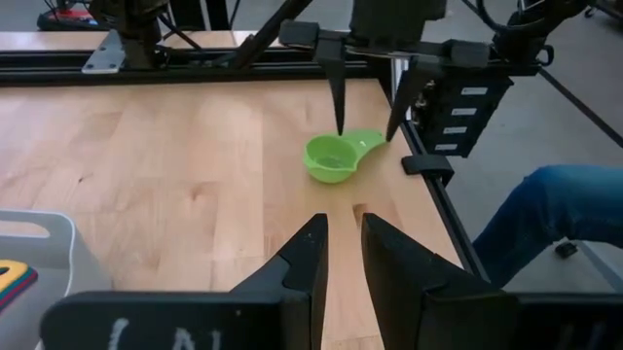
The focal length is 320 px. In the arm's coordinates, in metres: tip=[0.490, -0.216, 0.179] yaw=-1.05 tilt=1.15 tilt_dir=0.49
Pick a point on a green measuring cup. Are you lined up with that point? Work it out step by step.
Green measuring cup: at (336, 152)
Going straight down, the gripper lands: below the image
Offset right in the image ≈ 0.023 m
Offset up in the image ≈ 0.211 m
Image right, in the arm's axes = (cos(yaw), sin(yaw)) = (cos(-1.05), sin(-1.05)) = (0.498, -0.867)
Image up, in the arm's axes = (-sin(yaw), cos(yaw)) = (0.867, 0.498)
Move = offset right * image right + offset up * image up = 0.023 * (0.498, -0.867) + 0.211 * (0.867, 0.498) = (0.194, 0.085) m
New position = tip + move = (0.490, -0.216) + (0.194, 0.085) = (0.684, -0.131) m
Length of the move = sqrt(0.194^2 + 0.085^2) = 0.212 m
Lined up (within 0.02 m)? 0.212 >= 0.02, so no
